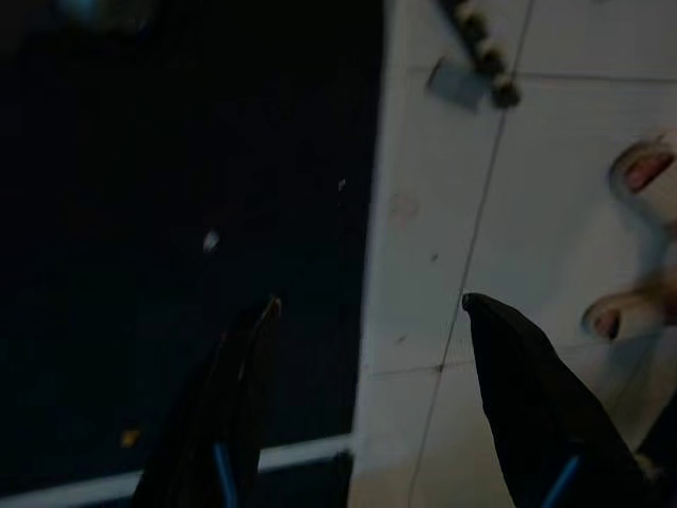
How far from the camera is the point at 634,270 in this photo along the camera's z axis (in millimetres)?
912

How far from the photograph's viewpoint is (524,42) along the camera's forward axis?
601 millimetres

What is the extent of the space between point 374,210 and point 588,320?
1.935 ft

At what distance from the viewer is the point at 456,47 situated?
1.899 feet

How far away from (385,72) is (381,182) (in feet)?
0.521

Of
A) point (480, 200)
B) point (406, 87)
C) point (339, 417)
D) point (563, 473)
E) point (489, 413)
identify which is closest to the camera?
point (563, 473)

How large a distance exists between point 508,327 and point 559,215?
79.1 cm

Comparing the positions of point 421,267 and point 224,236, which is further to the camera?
point 421,267

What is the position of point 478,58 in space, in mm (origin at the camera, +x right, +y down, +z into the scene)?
(191, -258, 585)

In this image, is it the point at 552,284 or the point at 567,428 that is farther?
the point at 552,284

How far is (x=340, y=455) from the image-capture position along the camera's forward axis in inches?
38.50

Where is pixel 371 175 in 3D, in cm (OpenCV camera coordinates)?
(4.9, -10.9, 64.7)

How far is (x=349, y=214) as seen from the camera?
26.39 inches

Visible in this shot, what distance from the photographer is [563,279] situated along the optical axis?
873 mm

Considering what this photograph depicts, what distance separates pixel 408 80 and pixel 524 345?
562 mm

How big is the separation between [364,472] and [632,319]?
0.700 meters

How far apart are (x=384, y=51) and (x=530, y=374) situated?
0.555 meters

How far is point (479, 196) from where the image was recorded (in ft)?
2.365

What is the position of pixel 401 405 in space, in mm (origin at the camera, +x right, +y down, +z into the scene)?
(138, 350, 941)

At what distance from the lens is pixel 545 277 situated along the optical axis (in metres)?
0.858

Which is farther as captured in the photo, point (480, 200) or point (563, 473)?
point (480, 200)

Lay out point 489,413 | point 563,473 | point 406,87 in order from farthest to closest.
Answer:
point 406,87, point 489,413, point 563,473

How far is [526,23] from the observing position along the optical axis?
0.588m
